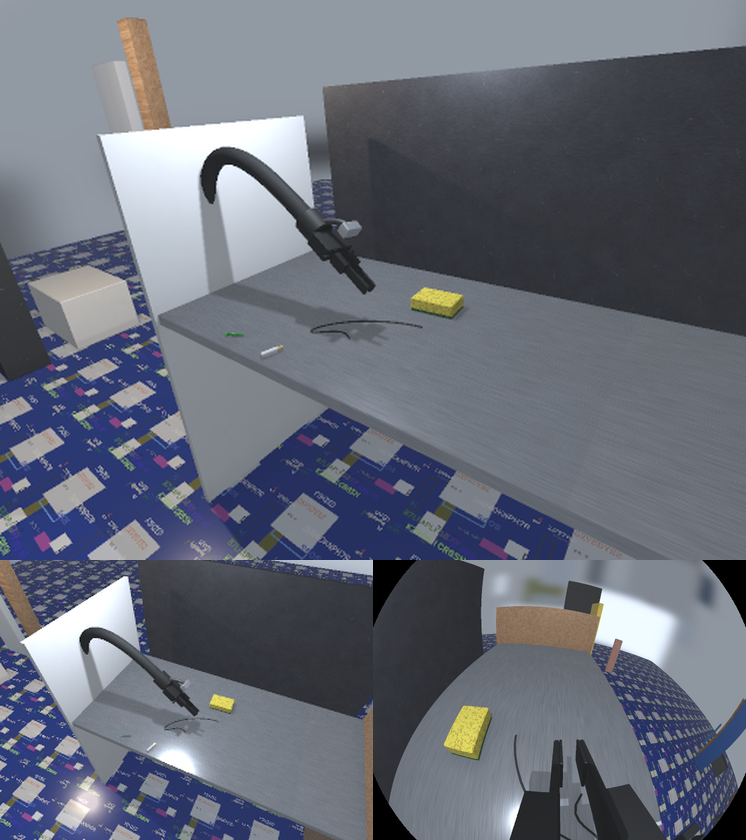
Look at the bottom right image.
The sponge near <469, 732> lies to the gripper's left.
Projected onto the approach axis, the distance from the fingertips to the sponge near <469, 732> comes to 0.066m.
